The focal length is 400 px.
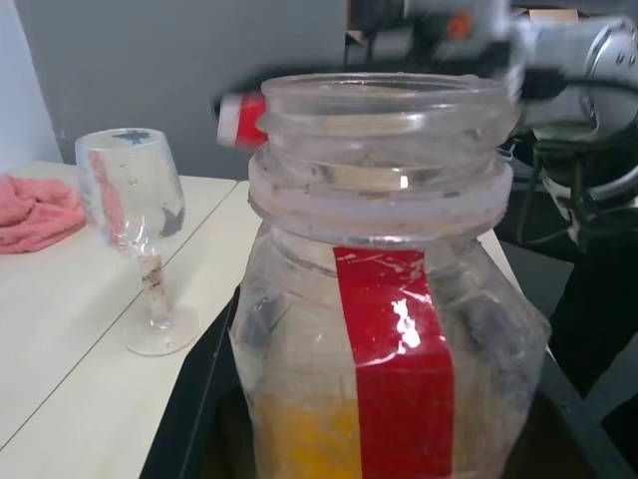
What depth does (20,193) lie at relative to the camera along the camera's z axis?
47.1 centimetres

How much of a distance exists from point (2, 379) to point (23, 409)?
0.135 feet

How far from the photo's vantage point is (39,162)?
72.7 centimetres

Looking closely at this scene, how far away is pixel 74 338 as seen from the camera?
337 millimetres

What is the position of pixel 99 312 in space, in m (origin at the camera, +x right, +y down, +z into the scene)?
(-0.206, 0.067, 0.366)

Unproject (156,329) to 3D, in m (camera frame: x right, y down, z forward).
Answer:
(-0.144, 0.078, 0.346)

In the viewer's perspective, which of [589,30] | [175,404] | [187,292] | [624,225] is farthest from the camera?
[187,292]

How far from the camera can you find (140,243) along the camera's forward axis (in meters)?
0.276

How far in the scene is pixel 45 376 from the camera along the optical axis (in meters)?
0.302

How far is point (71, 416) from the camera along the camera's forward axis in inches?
10.79

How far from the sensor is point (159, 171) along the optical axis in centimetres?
25.8

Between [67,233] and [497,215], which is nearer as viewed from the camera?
[497,215]

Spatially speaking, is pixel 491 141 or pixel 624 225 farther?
pixel 624 225

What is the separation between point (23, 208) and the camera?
45.4 centimetres

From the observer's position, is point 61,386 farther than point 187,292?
No

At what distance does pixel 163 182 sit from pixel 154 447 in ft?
0.764

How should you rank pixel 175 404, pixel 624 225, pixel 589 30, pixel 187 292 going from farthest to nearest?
1. pixel 187 292
2. pixel 624 225
3. pixel 589 30
4. pixel 175 404

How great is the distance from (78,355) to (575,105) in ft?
1.315

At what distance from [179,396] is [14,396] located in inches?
12.43

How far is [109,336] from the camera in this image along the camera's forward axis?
0.340m

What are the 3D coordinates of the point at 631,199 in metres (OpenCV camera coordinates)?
(0.215, -0.029, 0.266)
